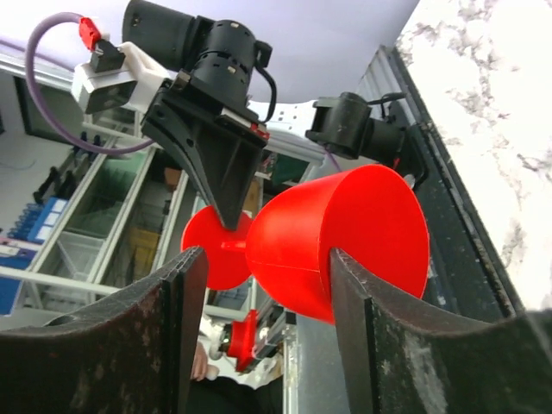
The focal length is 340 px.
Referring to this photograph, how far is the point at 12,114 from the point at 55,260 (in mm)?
1553

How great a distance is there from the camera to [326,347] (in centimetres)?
63.0

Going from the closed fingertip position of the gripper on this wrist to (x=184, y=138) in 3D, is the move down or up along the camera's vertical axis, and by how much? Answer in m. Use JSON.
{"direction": "up", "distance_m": 0.078}

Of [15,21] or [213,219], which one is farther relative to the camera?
[15,21]

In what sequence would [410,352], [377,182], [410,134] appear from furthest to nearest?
[410,134], [377,182], [410,352]

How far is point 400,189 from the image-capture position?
7.01 inches

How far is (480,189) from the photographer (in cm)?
37.2

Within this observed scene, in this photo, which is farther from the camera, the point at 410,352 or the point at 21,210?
the point at 21,210

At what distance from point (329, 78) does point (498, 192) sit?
1.757 feet

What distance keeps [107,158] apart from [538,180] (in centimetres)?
283.0

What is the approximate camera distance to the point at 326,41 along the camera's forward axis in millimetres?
714

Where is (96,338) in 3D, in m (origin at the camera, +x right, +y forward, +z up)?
(-0.033, 0.061, -0.023)

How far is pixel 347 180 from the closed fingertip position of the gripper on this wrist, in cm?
5.0

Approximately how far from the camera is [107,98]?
0.281 metres

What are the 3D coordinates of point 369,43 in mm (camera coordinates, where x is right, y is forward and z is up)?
(194, 717, 355)

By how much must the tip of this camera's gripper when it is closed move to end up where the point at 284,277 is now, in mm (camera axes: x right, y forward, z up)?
(9, 19, -14)

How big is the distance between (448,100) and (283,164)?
6.991 ft

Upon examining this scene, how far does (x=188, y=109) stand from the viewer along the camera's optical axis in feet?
0.905

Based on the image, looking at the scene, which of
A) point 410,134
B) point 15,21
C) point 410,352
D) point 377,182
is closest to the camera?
point 410,352

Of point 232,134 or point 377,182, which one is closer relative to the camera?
point 377,182

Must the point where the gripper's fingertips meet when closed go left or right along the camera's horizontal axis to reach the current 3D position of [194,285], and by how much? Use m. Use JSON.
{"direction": "left", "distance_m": 0.026}

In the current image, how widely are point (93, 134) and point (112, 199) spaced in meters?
0.644

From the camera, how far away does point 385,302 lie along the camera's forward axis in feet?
0.271

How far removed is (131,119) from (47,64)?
2.227 metres

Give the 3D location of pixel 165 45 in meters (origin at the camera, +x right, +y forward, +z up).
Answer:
(-0.109, 0.322, 0.158)

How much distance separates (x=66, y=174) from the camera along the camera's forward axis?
2.483 metres

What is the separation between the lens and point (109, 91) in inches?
10.73
